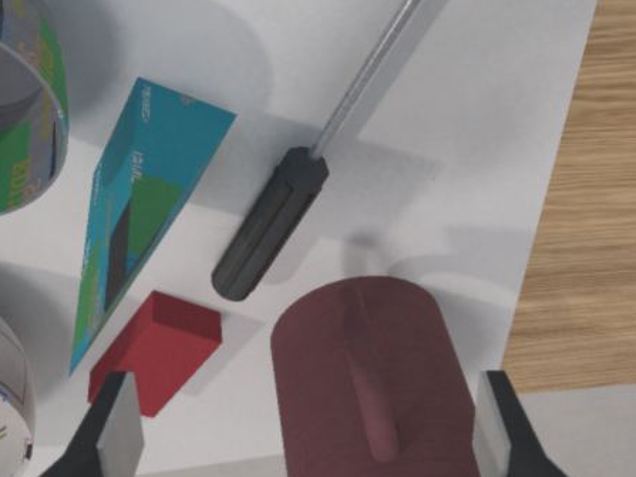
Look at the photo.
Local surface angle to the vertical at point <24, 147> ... 9 degrees
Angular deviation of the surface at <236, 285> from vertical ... 82 degrees
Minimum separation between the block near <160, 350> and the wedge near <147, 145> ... 5.0 centimetres
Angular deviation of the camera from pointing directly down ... 45 degrees
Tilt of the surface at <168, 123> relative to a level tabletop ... 90 degrees
